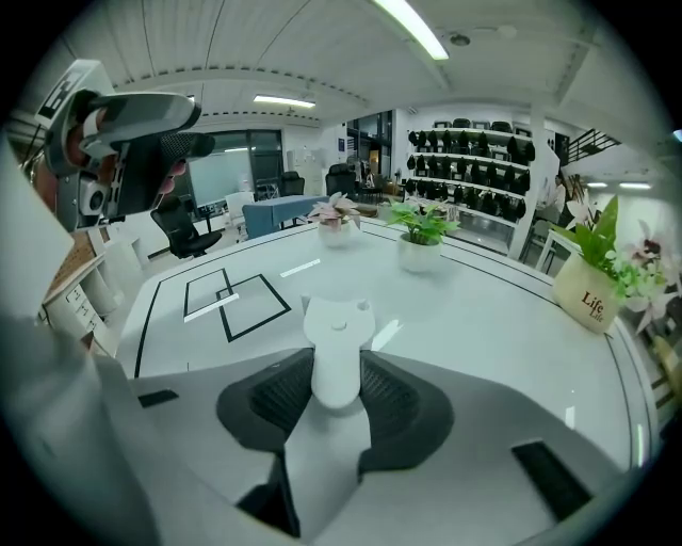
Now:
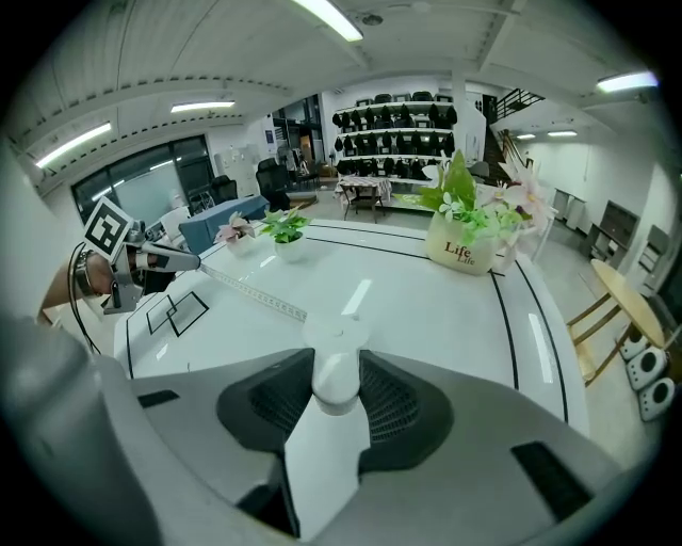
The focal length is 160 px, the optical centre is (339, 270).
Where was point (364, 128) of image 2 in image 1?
[440, 150]
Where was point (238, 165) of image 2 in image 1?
[308, 166]
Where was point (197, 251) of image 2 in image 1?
[255, 234]
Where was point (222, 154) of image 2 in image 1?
[294, 152]
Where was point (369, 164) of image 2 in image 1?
[438, 188]
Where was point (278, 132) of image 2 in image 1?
[350, 142]
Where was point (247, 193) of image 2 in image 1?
[313, 193]
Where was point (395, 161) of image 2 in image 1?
[467, 190]
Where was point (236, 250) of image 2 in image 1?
[330, 238]
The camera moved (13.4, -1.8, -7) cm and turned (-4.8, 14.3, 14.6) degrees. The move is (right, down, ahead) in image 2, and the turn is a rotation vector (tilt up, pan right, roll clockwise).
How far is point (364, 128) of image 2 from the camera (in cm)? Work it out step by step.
Same point in image 1: (440, 150)
Lens distortion: too large to triangulate
Depth by eye: about 224.0 cm
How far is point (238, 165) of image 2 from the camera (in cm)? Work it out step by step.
Same point in image 1: (308, 166)
Lens distortion: too large to triangulate
Depth by eye: about 346.2 cm
